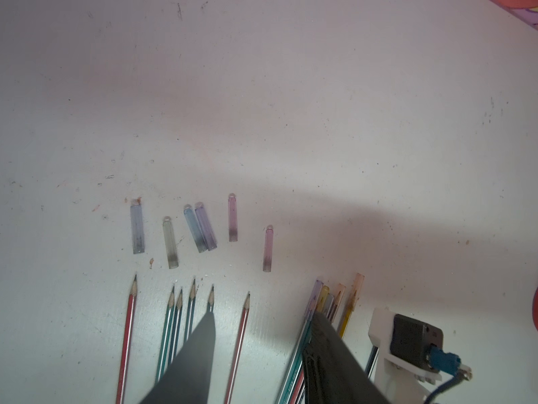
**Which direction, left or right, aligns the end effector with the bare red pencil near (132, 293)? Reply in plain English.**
To center on the bare red pencil near (132, 293), the arm must translate left.

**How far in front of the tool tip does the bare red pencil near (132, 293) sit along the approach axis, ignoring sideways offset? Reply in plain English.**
The remaining forward travel before the fingers are even with the bare red pencil near (132, 293) is 10.4 centimeters.

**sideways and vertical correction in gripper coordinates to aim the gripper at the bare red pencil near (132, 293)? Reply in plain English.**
The alignment correction needed for the bare red pencil near (132, 293) in the tool frame is 13.4 centimeters to the left and 9.9 centimeters down.

